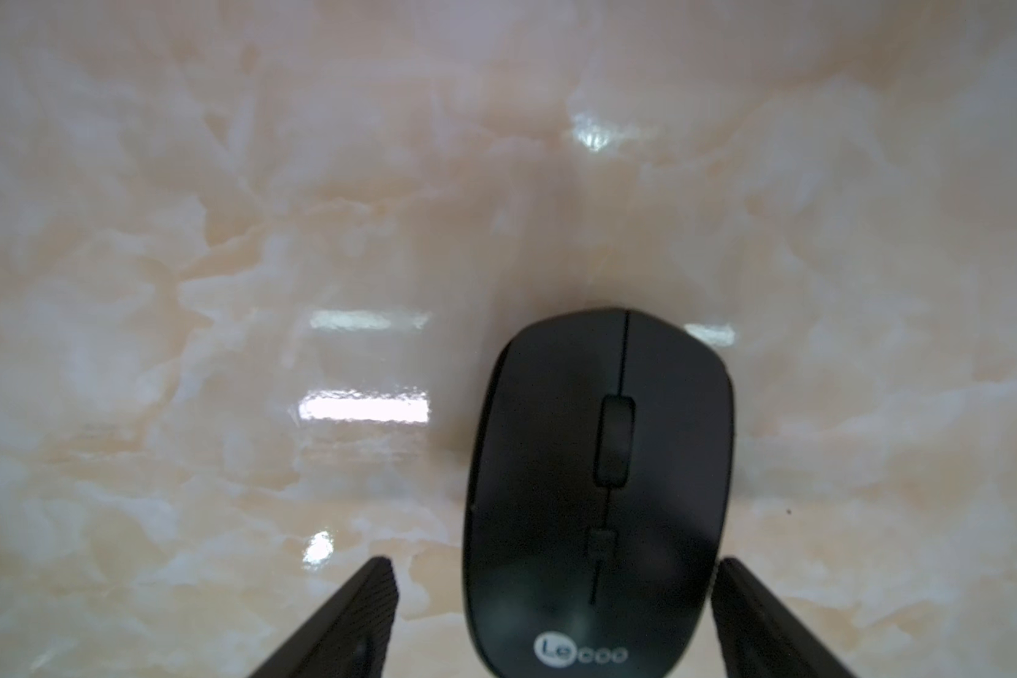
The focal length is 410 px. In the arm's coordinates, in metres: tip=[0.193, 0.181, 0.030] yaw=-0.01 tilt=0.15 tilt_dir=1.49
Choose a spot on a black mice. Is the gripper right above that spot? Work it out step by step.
Black mice: at (606, 430)
Spot straight below the gripper: (556, 588)
Gap right in the image ≈ 0.011 m
Gap up in the image ≈ 0.037 m
Image right, in the arm's axes = (cos(yaw), sin(yaw)) = (cos(-0.01), sin(-0.01)) = (1.000, -0.010)
Image up, in the arm's axes = (-sin(yaw), cos(yaw)) = (0.010, 1.000)
Move = gap right × image right + gap up × image up = 0.011 × (1.000, -0.010) + 0.037 × (0.010, 1.000) = (0.011, 0.037) m
Target = tip + move = (0.193, 0.181) + (0.011, 0.037) = (0.204, 0.218) m
Length of the move = √(0.011² + 0.037²) = 0.039 m
Lined up (within 0.02 m)? 0.039 ≥ 0.02, so no
